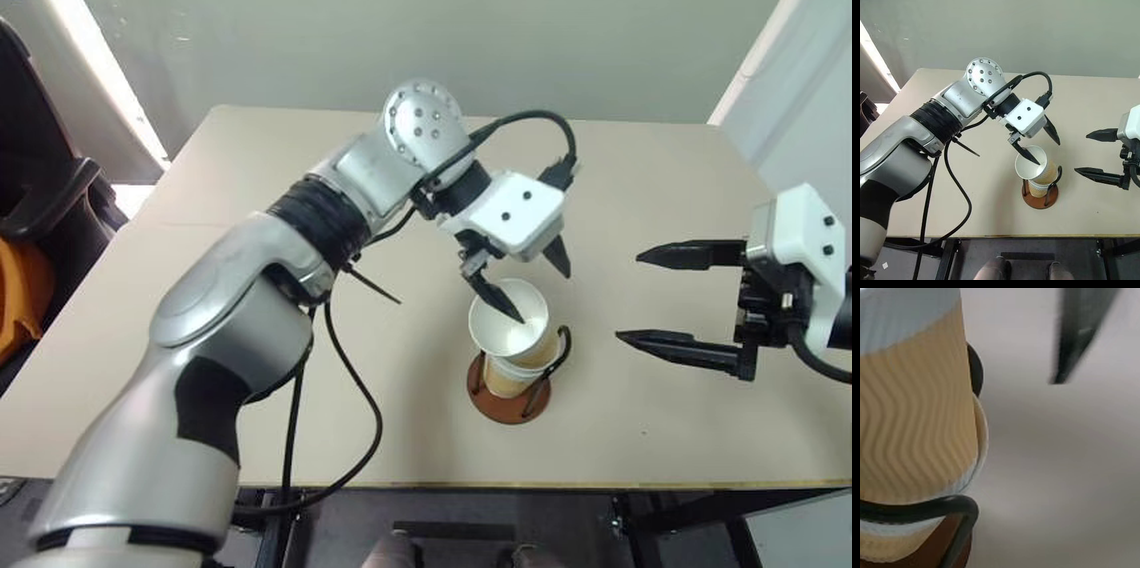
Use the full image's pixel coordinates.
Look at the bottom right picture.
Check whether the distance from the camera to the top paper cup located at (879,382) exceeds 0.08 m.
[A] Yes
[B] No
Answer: A
